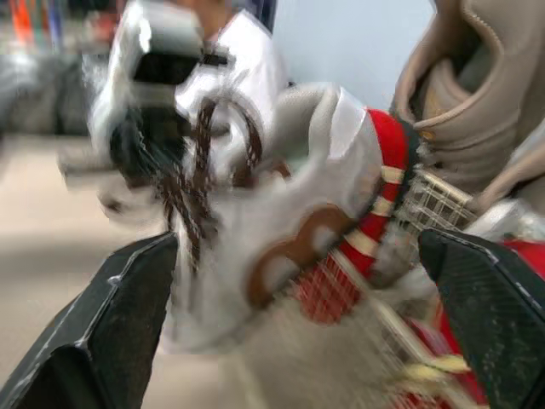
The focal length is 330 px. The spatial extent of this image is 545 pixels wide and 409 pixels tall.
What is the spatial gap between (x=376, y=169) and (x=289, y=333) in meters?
0.176

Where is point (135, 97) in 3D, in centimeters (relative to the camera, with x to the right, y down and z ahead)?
(-8.5, -6.7, 20.4)

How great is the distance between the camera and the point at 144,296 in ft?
0.248

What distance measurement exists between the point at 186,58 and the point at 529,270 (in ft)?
0.686

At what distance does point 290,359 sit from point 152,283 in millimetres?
230

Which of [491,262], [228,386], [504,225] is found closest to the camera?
[491,262]

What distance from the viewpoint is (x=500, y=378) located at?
69mm

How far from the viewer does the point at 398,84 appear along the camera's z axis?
0.774 feet

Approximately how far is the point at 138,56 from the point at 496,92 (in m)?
0.199

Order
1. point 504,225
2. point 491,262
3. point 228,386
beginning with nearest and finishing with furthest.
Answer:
point 491,262 < point 504,225 < point 228,386

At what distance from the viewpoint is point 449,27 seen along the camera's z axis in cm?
19.3

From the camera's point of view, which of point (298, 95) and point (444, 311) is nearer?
point (444, 311)

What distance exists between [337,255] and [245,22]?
0.766 m

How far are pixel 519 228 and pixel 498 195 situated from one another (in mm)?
18

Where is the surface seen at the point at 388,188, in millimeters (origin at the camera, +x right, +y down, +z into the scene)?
(71, -11, 202)

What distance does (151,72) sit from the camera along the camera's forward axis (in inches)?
8.09

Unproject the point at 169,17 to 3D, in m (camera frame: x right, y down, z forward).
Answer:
(-0.059, -0.109, 0.189)

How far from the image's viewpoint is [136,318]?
71 mm

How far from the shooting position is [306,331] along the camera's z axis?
0.303 m

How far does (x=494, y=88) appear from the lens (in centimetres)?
17.1

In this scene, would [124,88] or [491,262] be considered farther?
[124,88]

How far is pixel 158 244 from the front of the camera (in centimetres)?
8.7

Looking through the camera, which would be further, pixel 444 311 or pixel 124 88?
pixel 124 88
